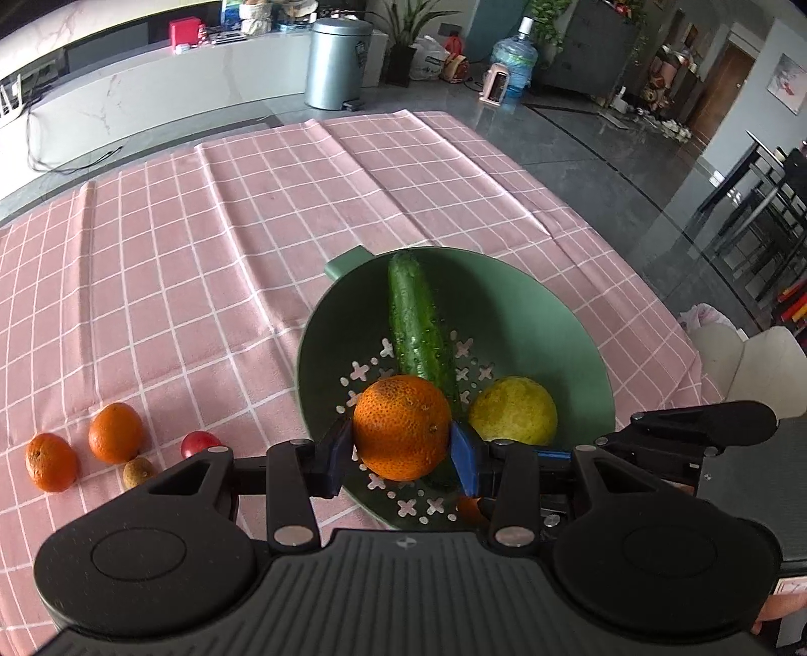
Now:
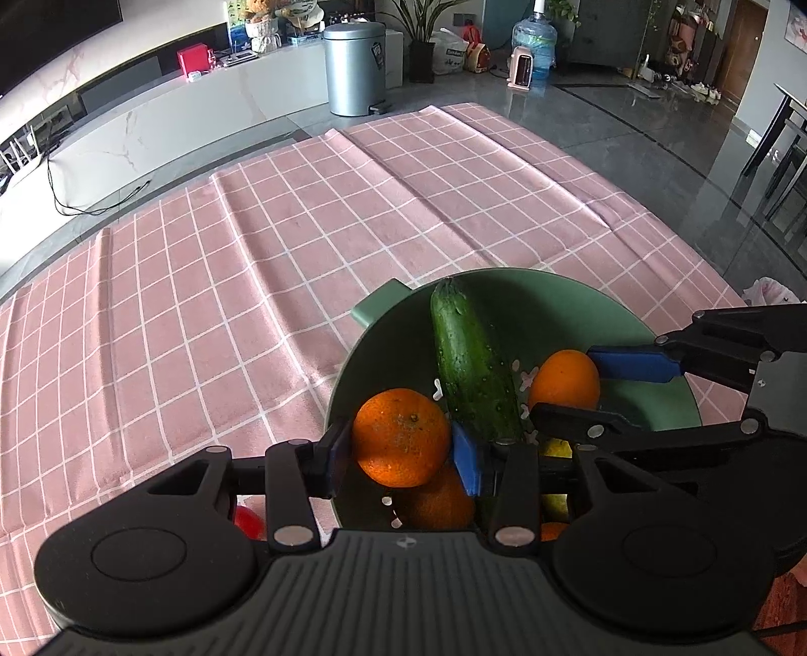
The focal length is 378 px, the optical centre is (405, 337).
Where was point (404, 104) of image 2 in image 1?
[376, 104]
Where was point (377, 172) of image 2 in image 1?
[348, 163]
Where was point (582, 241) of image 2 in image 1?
[524, 244]
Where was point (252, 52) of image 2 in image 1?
[241, 33]
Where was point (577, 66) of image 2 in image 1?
[551, 89]
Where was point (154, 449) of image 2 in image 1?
[125, 382]
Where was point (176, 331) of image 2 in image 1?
[154, 280]
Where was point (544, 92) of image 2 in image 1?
[514, 110]
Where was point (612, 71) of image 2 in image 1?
[585, 98]
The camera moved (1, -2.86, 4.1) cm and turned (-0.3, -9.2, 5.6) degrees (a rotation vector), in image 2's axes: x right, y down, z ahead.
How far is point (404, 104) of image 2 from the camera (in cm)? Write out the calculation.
Same point in image 1: (376, 104)
Lens distortion: too large to triangulate
Depth by eye ≈ 143.8 cm
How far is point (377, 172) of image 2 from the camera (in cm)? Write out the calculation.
Same point in image 1: (348, 163)
Lens distortion: too large to triangulate
Depth by eye ≈ 39.6 cm
